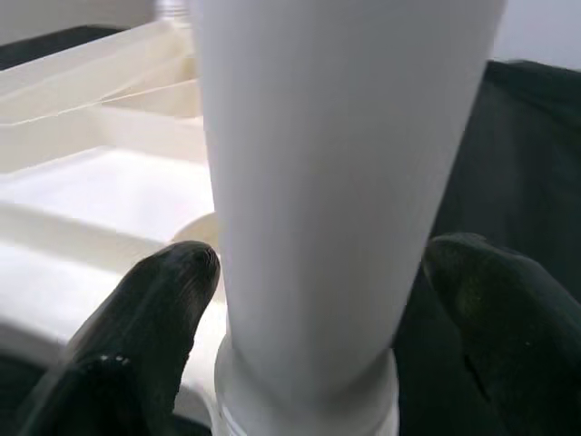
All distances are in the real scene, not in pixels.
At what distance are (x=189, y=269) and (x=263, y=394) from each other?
1.30 inches

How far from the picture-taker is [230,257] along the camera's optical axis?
0.07 m

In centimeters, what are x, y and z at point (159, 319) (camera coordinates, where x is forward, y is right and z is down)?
(6.6, -2.4, 1.9)

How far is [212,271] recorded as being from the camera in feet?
0.30

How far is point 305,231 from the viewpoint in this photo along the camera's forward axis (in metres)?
0.06

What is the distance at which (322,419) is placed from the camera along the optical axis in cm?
8.3

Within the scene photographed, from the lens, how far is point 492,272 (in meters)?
0.07

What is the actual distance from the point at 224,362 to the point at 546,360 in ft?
0.22

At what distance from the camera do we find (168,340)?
0.221ft

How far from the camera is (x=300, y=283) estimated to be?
0.06 meters

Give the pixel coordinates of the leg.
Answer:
[335, 181]

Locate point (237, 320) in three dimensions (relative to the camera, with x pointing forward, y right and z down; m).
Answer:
(0.079, -0.011, 0.023)

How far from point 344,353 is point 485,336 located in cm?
2.8

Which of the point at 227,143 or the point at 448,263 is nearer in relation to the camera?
the point at 227,143

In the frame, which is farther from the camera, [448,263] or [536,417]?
[448,263]

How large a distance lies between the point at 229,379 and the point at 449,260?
0.199ft

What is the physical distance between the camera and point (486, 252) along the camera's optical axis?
79 mm
